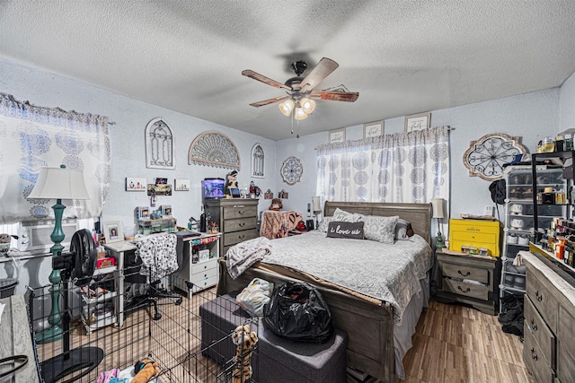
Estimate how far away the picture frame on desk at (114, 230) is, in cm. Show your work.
Opposite edges: (111, 221), (114, 242)
Physical size ≈ 25.1 cm
Size in the image = √((114 - 111)² + (242 - 221)²) = 21 px
Focal length ≈ 250 px
Distance from the camera = focal length × physical size / size in the image = 250 × 25.1 / 21 = 298.8 cm
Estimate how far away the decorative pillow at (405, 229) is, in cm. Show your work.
Opposite edges: (403, 219), (403, 240)
Physical size ≈ 29.0 cm
Size in the image = 240 - 219 = 21 px
Distance from the camera = focal length × physical size / size in the image = 250 × 29.0 / 21 = 345.2 cm
